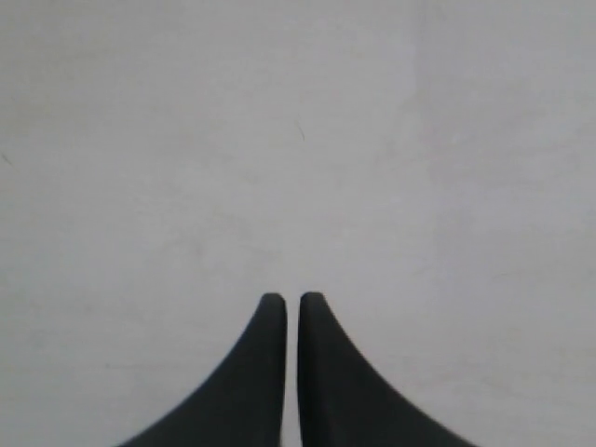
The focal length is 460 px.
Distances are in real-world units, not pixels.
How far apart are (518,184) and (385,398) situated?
23.5cm

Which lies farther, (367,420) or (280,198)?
(280,198)

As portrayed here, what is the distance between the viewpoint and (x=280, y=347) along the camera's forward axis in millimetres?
89

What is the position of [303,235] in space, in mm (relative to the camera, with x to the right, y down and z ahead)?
(4, 18, 270)

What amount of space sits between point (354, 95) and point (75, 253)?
0.183m

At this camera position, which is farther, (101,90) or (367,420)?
(101,90)

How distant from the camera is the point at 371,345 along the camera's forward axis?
277 mm

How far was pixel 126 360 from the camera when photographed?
0.889 ft

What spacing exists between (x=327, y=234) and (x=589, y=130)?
0.538ft

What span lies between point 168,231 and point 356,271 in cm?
11.3

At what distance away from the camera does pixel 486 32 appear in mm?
261

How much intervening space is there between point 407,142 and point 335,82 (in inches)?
2.13

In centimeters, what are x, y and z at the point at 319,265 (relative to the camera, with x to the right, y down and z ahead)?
(1.4, 3.6, 27.2)

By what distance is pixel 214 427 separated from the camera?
6.2 centimetres

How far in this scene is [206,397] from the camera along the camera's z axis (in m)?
0.071

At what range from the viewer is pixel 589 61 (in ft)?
0.871

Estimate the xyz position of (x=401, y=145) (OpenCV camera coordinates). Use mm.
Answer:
(61, -34, 267)

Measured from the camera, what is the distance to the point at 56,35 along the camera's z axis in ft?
0.828

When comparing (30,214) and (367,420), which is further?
(30,214)

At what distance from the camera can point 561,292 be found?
0.914 feet

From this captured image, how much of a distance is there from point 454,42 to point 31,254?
0.882ft
